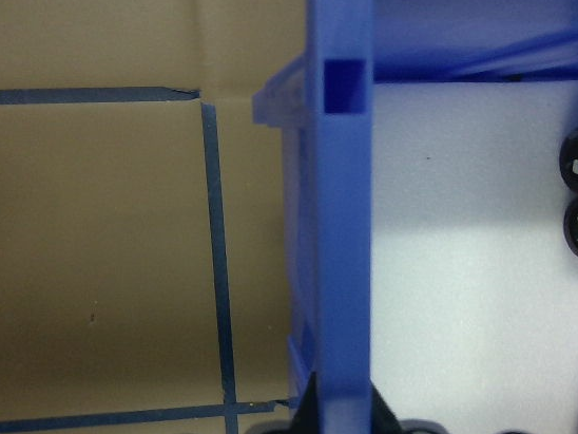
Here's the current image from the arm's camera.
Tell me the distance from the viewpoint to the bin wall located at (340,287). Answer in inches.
4 inches
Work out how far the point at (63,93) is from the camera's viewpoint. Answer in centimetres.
34 centimetres
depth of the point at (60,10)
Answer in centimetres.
33 centimetres
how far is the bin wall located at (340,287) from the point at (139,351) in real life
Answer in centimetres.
30 centimetres
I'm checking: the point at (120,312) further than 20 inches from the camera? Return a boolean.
False
